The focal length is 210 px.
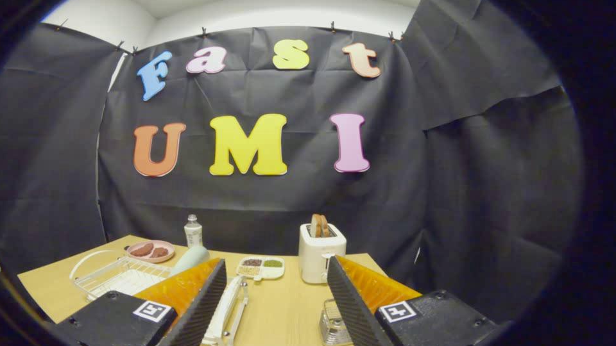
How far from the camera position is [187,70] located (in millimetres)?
833

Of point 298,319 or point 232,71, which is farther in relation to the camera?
point 232,71

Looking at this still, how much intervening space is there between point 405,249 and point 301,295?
0.664 metres

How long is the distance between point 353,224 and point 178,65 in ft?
4.351

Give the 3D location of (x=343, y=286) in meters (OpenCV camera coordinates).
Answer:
(0.024, 0.077, 0.104)

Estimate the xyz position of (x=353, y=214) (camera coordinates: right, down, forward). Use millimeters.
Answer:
(208, 208, 893)

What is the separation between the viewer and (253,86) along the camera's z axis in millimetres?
875

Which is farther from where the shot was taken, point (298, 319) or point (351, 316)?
point (298, 319)

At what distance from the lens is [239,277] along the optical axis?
42.2 cm

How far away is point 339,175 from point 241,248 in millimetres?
567

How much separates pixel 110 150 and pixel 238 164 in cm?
76.3

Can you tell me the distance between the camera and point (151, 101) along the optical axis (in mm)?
801

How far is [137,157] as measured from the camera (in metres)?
0.776

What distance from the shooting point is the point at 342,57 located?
3.037 feet

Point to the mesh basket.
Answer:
(333, 323)

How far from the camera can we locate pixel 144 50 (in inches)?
30.23

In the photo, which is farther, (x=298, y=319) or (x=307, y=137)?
(x=307, y=137)

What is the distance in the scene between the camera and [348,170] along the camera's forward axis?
2.930ft

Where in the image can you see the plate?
(224,309)
